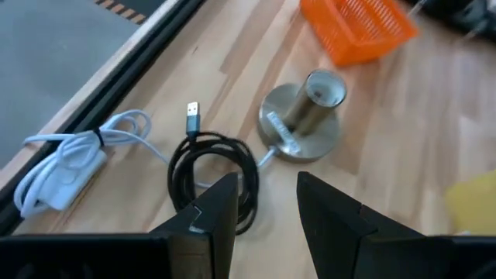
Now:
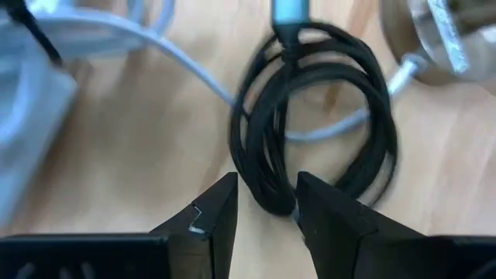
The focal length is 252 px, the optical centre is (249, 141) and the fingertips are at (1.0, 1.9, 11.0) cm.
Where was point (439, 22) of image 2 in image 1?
[279, 131]
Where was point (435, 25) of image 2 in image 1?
[278, 132]
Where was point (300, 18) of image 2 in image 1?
[195, 130]
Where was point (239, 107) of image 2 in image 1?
[170, 165]
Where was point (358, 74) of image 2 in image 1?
[229, 152]
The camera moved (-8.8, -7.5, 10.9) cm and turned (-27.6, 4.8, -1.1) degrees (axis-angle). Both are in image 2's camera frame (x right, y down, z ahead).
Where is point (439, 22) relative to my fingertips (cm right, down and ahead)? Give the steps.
Match in image 1: (279, 131)
Lens distortion: small
Corrected for the turn = (279, 131) rotated by (27.6, -4.8, 1.1) degrees = (262, -3)
Disparity in x = 262 − 439 = -177 px
Pixels from centre = 262 − 249 = 13 px
Depth = (focal length × move right − pixels from centre × move ahead) ÷ disparity = (252 × (-8.8) − 13 × 10.9) ÷ (-177) = (-2217.6 − 141.7) ÷ (-177) = -2359.3 ÷ (-177) = 13.3 cm
Right of the camera ≈ 10.2 cm
Down from the camera ≈ -6.4 cm
Offset = (right, down, depth) − fingertips = (10.2, -6.4, 13.3) − (1.0, 1.9, 11.0) = (9.2, -8.3, 2.3) cm
Would closing now pinch that exact spot? no
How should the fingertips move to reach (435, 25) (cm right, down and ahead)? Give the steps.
Match in image 1: (278, 132)
Lens distortion: small
Corrected for the turn = (278, 132) rotated by (27.6, -4.8, 1.1) degrees = (261, -1)
Disparity in x = 261 − 435 = -174 px
Pixels from centre = 261 − 249 = 12 px
Depth = (focal length × move right − pixels from centre × move ahead) ÷ disparity = (252 × (-8.8) − 12 × 10.9) ÷ (-174) = (-2217.6 − 130.8) ÷ (-174) = -2348.4 ÷ (-174) = 13.5 cm
Right of the camera ≈ 10.1 cm
Down from the camera ≈ -6.4 cm
Offset = (right, down, depth) − fingertips = (10.1, -6.4, 13.5) − (1.0, 1.9, 11.0) = (9.1, -8.3, 2.5) cm
Would closing now pinch that exact spot? no
